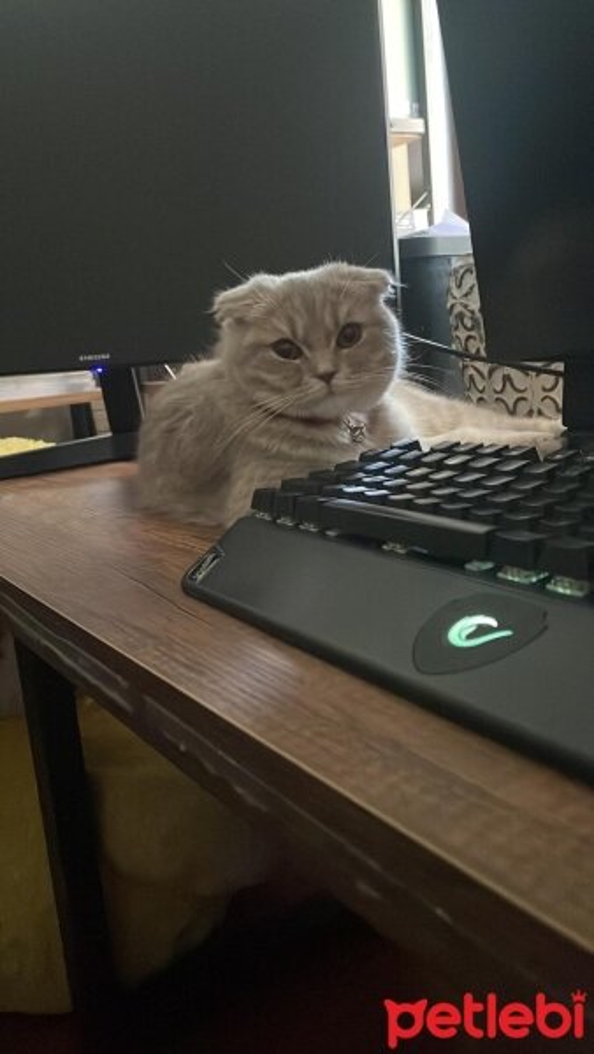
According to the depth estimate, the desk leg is 944 mm from the camera.
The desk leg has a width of 35 mm.
